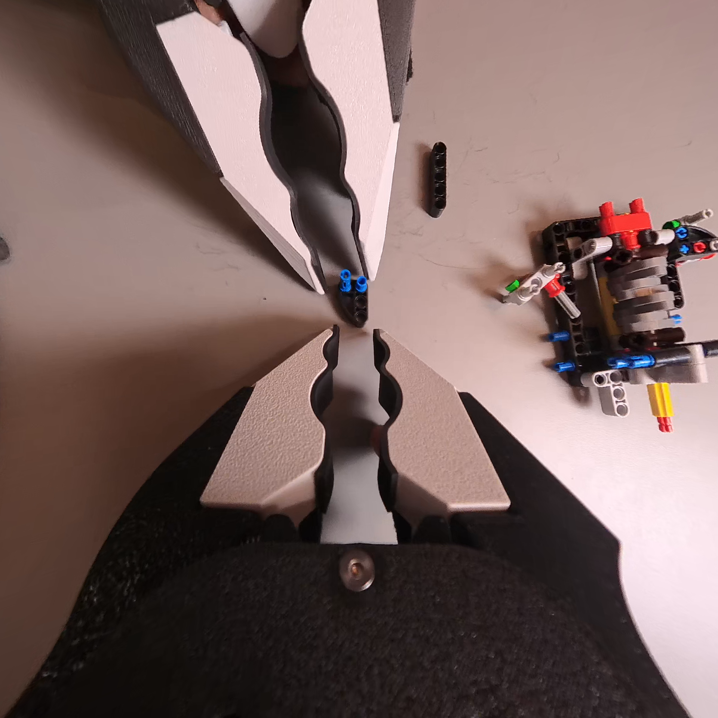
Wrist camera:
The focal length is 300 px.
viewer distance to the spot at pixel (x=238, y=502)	0.064 m
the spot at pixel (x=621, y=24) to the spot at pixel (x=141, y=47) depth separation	0.093 m
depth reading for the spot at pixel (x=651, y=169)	0.178 m
